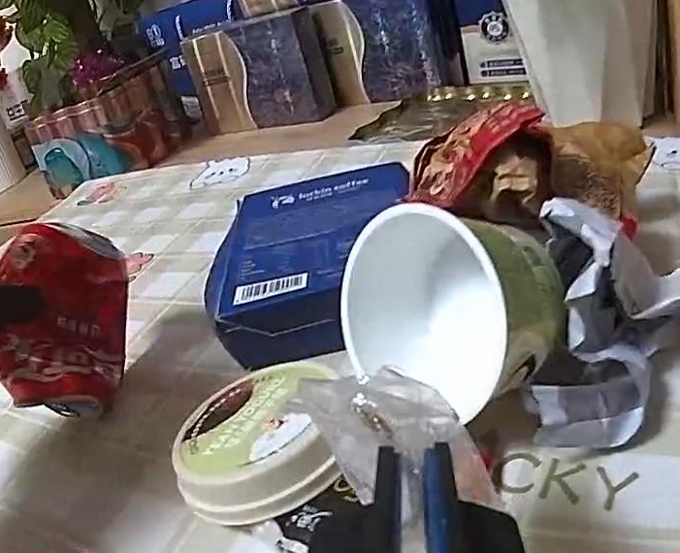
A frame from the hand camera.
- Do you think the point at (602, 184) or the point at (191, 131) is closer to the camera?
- Between the point at (191, 131) and the point at (602, 184), the nearer to the camera turns out to be the point at (602, 184).
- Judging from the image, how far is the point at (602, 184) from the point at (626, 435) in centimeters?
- Between the point at (602, 184) and the point at (626, 435), the distance is 11.9 cm.
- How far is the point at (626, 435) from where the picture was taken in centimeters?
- The point at (626, 435) sits 20.1 cm from the camera.
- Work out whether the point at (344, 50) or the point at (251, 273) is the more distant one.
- Checking the point at (344, 50) against the point at (251, 273), the farther from the camera turns out to be the point at (344, 50).
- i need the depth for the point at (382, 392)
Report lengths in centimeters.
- The depth of the point at (382, 392) is 14.4 cm.
